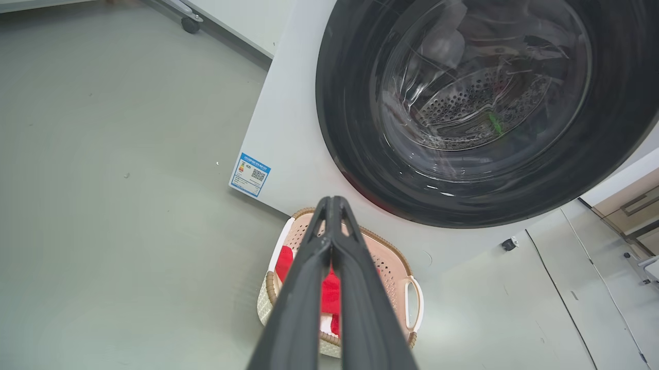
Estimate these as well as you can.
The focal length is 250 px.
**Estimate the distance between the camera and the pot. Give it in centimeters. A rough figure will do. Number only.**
can't see any pot

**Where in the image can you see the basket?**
[398, 267]

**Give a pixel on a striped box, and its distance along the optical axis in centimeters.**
not in this picture

